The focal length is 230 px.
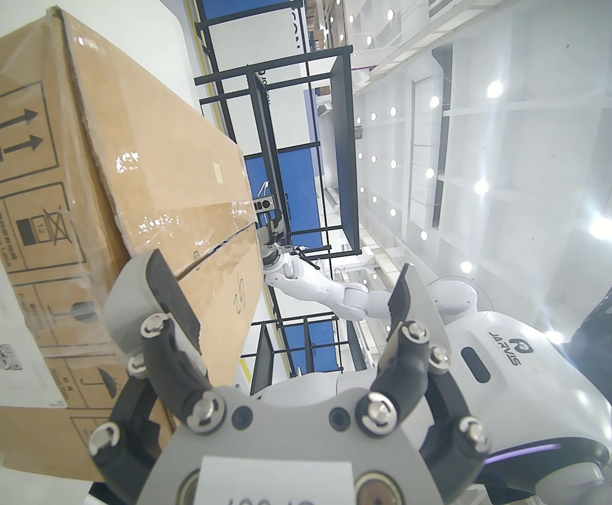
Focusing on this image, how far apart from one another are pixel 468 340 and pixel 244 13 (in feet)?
10.963

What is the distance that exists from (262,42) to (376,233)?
4984mm

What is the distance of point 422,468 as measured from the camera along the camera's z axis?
0.154 ft

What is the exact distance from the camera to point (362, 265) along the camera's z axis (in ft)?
18.970

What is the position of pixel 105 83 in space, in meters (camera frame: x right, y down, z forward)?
(-0.082, -0.076, 0.093)

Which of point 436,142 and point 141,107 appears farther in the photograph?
point 436,142

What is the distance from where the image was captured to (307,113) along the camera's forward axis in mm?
2706

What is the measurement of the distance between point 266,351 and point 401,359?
1728 millimetres

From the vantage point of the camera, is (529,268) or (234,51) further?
(529,268)

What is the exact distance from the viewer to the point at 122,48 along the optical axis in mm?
325

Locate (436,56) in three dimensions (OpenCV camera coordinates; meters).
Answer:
(2.568, -3.565, 3.798)

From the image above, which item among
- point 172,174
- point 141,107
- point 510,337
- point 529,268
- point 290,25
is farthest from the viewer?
point 529,268

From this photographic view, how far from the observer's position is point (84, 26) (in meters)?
0.080

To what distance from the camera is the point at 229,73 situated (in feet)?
2.555

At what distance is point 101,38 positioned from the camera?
0.090 meters

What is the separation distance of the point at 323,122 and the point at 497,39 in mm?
2975

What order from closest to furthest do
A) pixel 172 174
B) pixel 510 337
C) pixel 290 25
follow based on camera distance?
pixel 172 174
pixel 510 337
pixel 290 25

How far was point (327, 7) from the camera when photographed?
3.820 meters

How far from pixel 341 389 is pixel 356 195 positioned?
0.749m

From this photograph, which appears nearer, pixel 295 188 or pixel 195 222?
pixel 195 222

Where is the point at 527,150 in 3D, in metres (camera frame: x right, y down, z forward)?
(3.632, -1.635, 3.257)

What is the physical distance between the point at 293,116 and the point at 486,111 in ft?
10.906

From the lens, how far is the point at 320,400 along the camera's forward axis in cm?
45.3
